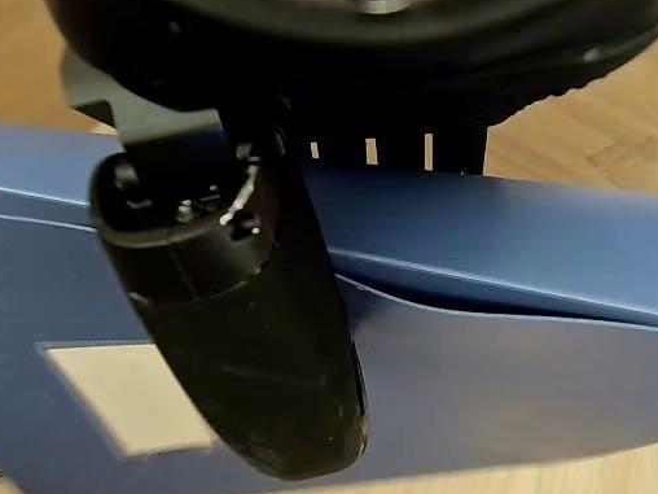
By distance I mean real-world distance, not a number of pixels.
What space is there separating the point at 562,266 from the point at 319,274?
0.051 m

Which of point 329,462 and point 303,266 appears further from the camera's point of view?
point 329,462

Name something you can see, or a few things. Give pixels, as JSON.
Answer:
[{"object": "blue folder", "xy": [523, 307]}, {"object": "white label", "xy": [123, 397]}]

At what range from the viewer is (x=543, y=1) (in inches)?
1.75

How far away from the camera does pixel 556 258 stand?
7.9 cm

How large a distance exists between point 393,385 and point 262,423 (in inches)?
1.43

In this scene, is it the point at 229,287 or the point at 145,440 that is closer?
the point at 229,287

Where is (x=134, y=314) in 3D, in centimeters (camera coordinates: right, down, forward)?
(-5.5, 1.9, 11.5)

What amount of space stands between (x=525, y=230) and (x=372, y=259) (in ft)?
0.115

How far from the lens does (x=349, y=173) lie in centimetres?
9.3

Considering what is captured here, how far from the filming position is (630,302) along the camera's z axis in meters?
0.074

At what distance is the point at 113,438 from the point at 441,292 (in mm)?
161

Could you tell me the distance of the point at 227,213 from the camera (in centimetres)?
5.7

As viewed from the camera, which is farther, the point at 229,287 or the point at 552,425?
the point at 552,425

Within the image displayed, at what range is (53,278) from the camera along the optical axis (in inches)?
4.38

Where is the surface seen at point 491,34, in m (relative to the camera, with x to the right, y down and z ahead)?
(0.020, -0.026, 0.047)

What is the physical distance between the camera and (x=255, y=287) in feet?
0.200

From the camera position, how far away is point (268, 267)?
0.061m
